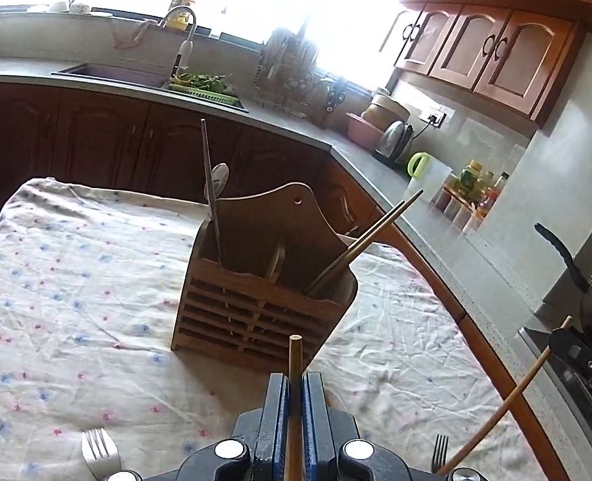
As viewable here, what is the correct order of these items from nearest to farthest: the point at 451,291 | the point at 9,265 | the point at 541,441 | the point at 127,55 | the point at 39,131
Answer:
the point at 9,265 → the point at 541,441 → the point at 451,291 → the point at 39,131 → the point at 127,55

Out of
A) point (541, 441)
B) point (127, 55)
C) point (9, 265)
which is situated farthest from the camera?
point (127, 55)

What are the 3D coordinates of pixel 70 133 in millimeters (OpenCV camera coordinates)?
(-818, -429, 1058)

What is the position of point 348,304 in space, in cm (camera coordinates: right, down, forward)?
(4.6, 5.6, 30.2)

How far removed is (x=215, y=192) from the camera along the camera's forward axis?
0.311 metres

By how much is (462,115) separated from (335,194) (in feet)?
2.666

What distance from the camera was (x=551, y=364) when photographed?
21.29 inches

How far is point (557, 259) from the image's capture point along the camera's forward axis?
2.427 ft

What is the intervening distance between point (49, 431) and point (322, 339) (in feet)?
0.856

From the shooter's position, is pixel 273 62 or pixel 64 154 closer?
pixel 64 154

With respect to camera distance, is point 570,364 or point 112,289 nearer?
point 570,364

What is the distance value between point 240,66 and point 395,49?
77.8cm

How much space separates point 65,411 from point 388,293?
54.1cm

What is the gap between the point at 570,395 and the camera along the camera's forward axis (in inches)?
18.57

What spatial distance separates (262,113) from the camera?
1391mm

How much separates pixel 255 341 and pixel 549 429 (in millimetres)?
506

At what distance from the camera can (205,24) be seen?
1.496 meters

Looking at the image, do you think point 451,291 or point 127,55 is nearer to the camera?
point 451,291

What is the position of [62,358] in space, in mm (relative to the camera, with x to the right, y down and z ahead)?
(-214, 100, 254)

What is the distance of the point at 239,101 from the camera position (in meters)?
1.402

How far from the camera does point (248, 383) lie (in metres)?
0.328

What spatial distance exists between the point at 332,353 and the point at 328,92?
4.864 ft

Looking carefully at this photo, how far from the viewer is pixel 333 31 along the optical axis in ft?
5.789
